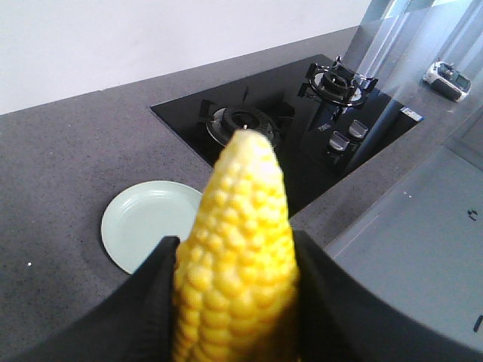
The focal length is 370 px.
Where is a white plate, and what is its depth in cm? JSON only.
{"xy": [152, 210], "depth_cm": 64.8}
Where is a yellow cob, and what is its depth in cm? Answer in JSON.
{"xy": [235, 294], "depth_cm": 9.2}
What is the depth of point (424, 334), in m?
0.067
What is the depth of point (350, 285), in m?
0.086
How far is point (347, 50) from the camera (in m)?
1.407
